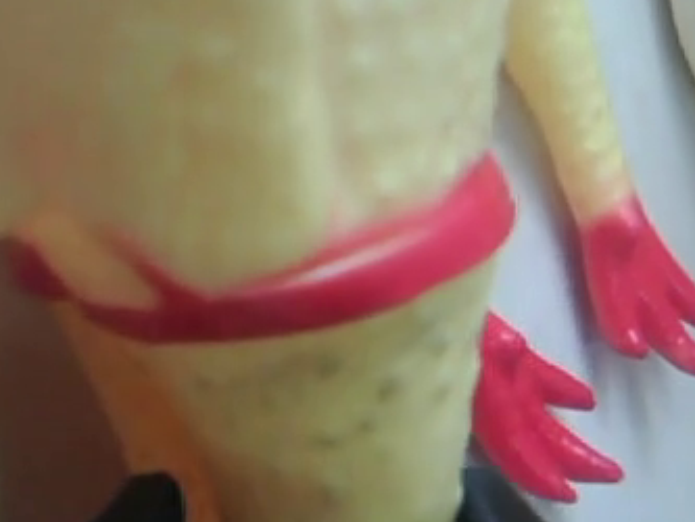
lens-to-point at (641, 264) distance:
219 mm.
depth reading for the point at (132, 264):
75 mm.
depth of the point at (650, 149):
250 mm.
